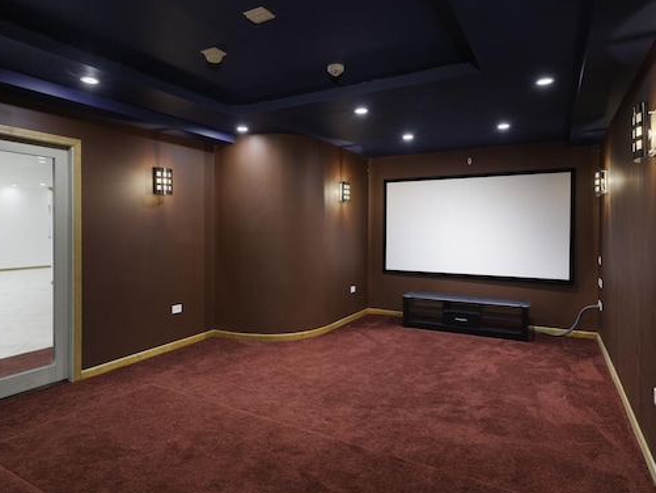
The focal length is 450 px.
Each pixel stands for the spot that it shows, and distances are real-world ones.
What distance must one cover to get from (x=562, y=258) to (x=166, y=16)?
551 centimetres

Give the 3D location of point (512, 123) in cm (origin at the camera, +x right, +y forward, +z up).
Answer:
(202, 512, 135)

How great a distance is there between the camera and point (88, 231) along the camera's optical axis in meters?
4.07

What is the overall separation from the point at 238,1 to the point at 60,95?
1.91 meters

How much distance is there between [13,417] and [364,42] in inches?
145

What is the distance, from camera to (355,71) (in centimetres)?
363

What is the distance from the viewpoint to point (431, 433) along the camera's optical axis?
314cm

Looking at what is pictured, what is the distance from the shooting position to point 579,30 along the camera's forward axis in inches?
109

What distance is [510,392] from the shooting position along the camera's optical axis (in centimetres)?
398

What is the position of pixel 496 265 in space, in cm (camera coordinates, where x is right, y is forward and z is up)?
(235, 649, -26)

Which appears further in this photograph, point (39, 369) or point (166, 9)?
point (39, 369)

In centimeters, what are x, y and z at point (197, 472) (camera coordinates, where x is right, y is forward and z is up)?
(-75, 255, -129)

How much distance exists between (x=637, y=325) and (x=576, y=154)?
3472 millimetres

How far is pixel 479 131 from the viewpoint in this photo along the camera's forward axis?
18.1 ft

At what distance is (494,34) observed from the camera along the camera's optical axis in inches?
109

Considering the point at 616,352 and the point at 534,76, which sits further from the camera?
the point at 616,352

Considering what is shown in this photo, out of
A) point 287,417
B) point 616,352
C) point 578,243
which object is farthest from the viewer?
point 578,243

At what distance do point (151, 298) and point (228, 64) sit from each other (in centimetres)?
260

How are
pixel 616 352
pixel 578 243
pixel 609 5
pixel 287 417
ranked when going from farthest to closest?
pixel 578 243 → pixel 616 352 → pixel 287 417 → pixel 609 5

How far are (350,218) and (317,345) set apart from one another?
6.86ft

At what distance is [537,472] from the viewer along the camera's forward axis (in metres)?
2.68

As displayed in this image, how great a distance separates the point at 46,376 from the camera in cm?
381

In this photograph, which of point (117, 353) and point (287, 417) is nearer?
point (287, 417)
